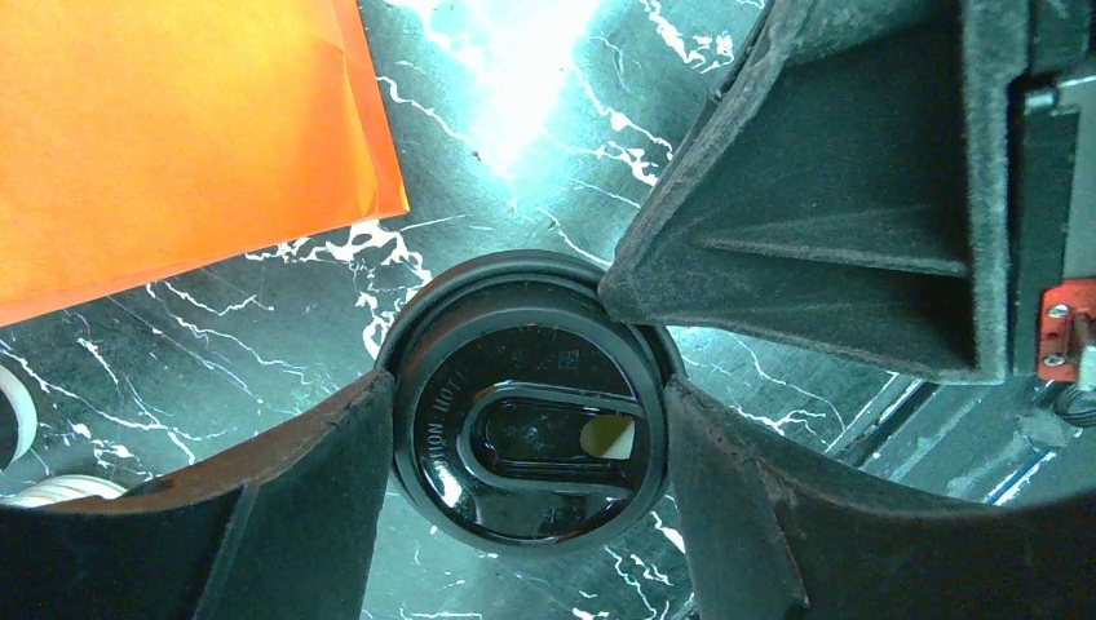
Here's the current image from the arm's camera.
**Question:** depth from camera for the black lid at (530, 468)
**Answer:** 142 mm.

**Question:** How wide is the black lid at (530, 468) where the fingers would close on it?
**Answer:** 67 mm.

